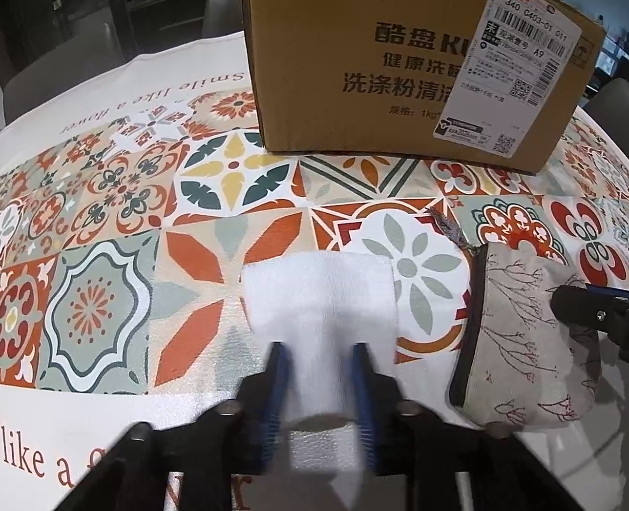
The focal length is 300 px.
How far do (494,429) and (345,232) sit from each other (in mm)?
124

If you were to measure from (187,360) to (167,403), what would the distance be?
0.023m

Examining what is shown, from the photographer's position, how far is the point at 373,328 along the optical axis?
0.128 metres

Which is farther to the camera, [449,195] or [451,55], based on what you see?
[449,195]

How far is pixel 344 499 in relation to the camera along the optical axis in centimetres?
9.1

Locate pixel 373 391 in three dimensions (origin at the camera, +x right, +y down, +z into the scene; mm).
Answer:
(19, 43, 86)

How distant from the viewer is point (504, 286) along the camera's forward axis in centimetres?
13.4

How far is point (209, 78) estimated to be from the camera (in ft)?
0.987

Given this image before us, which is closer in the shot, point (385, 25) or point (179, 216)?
point (385, 25)

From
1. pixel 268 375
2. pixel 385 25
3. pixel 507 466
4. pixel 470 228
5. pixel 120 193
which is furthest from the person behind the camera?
pixel 120 193

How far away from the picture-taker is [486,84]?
14.2 centimetres

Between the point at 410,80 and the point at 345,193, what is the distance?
0.268 feet

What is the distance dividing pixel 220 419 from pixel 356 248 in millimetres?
111

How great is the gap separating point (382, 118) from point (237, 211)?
4.23 inches

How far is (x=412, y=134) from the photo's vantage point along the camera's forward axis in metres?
0.183

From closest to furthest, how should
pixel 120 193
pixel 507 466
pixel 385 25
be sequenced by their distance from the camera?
pixel 507 466 < pixel 385 25 < pixel 120 193

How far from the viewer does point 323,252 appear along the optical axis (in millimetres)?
142

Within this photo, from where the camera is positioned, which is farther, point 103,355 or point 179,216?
point 179,216

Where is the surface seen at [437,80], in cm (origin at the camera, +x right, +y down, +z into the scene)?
(7.2, -10.6, 14.6)

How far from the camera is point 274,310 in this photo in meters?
0.131

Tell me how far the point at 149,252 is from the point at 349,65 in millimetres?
156

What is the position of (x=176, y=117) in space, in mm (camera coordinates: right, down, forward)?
(-133, -136, 247)

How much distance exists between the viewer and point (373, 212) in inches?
6.82
